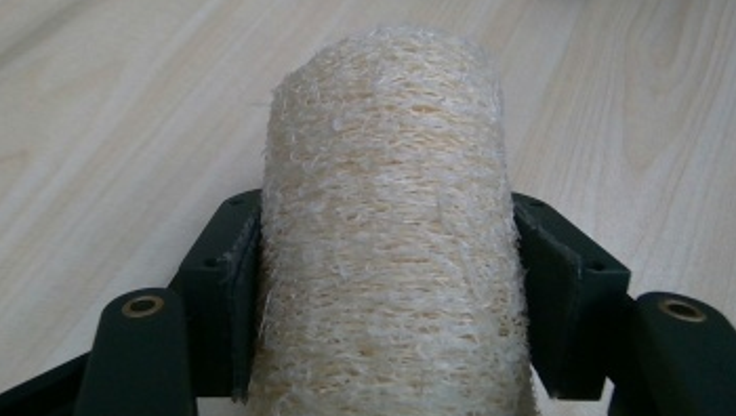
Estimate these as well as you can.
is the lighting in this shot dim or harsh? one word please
dim
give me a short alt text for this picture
pale loofah between dark gripper jaws
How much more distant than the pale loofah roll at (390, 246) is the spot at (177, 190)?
Approximately 0.074 meters.
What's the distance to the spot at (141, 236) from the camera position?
It's about 0.124 meters away.
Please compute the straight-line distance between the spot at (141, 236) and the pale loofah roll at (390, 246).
That's roughly 0.094 meters.
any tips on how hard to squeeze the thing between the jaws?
grip it firmly but gently, since its fibrous surface could get crushed if you squeeze too hard.
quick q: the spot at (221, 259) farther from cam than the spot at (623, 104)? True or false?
False
